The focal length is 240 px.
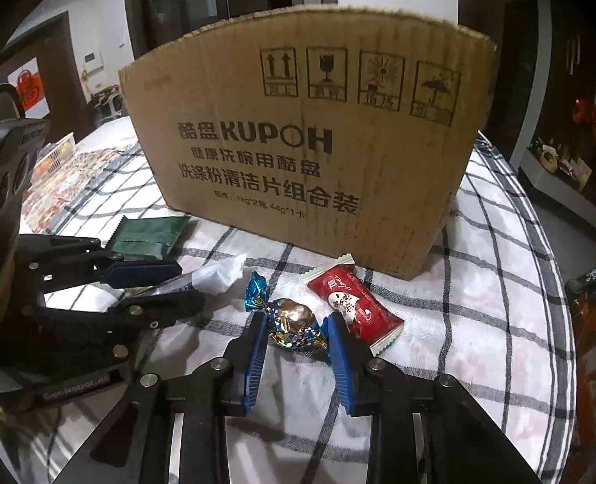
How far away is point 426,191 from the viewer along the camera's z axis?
0.099 metres

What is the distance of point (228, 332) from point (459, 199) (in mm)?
250

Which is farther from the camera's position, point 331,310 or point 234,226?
point 234,226

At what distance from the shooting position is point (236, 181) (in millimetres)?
150

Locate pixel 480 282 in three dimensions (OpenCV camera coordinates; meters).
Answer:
(0.142, 0.030, 0.147)

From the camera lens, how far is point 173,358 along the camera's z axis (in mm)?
125

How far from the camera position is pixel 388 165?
0.324ft

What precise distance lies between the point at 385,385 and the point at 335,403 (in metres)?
0.058

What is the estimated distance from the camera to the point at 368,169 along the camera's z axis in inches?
4.14

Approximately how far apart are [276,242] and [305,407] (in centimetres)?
11.9

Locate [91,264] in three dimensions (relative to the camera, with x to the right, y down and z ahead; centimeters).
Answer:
(-13.2, 1.2, 11.1)

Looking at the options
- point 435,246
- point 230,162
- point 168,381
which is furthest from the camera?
point 435,246

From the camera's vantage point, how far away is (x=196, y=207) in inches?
7.75

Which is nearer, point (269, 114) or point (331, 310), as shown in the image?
point (269, 114)

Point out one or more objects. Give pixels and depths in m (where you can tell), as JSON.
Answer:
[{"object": "red candy packet", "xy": [354, 309], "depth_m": 0.125}, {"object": "checked cloth", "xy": [489, 297], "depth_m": 0.137}, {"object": "blue-and-gold foil candy", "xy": [292, 323], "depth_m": 0.113}, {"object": "colourful printed sheet", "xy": [60, 184]}]

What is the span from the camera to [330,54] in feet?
0.235

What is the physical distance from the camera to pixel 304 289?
156mm

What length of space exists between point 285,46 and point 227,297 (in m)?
0.148
